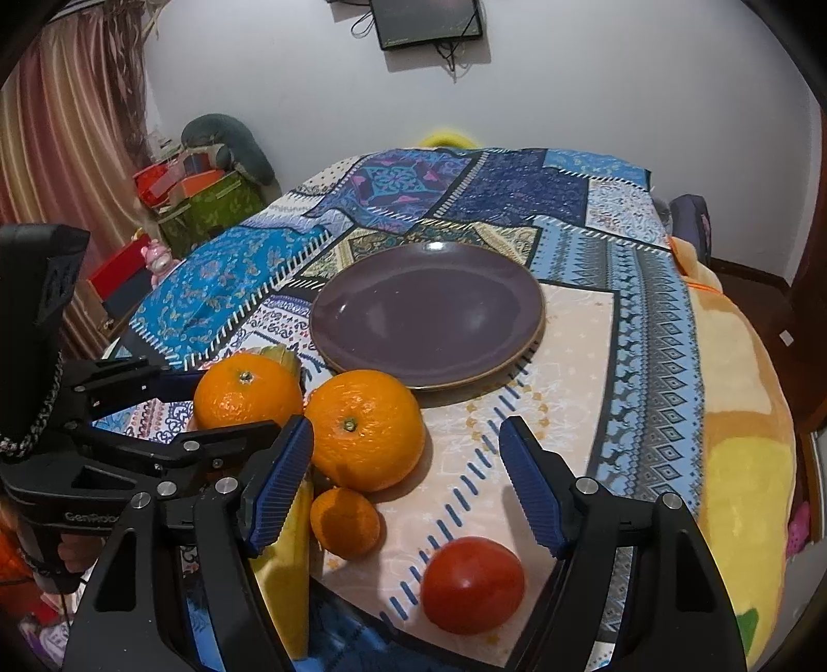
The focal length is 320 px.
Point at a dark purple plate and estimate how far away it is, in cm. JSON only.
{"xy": [434, 316], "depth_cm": 26.8}
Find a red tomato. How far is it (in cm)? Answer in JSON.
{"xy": [475, 579], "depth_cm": 10.1}
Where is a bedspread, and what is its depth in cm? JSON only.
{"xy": [647, 381], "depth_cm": 18.0}
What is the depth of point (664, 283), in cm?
23.7
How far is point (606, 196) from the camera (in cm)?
36.8
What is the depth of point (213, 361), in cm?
28.3
